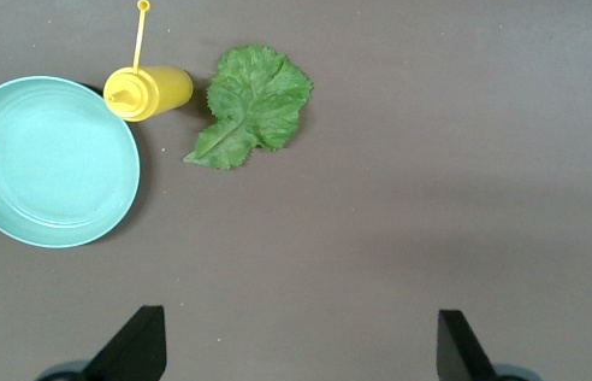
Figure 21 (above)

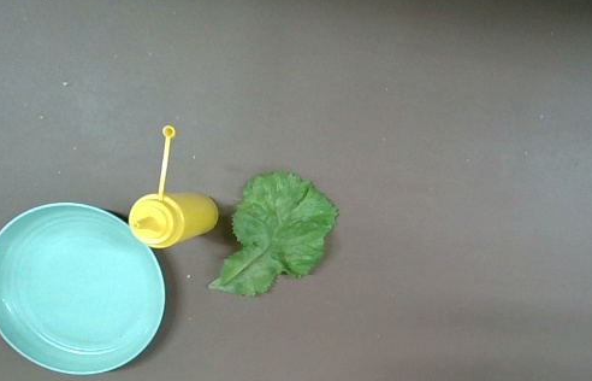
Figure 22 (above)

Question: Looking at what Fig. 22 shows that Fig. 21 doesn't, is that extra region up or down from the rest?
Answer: up

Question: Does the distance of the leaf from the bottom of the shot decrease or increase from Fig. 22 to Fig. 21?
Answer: increase

